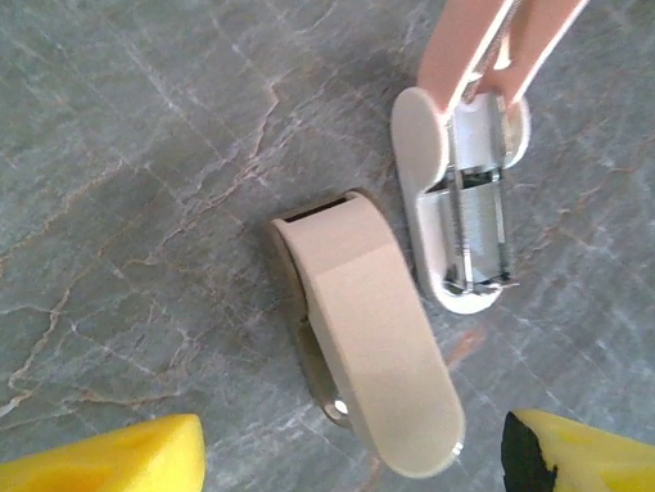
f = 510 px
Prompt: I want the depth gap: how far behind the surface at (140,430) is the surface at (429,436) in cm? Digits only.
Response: 2.5

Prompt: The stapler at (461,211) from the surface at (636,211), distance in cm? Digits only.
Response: 8.6

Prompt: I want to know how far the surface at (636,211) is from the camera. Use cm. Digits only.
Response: 17.6

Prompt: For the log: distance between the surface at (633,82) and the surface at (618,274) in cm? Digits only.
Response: 6.7

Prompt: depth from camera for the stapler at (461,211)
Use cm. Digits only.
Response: 13.3

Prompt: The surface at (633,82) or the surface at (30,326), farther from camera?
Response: surface at (633,82)

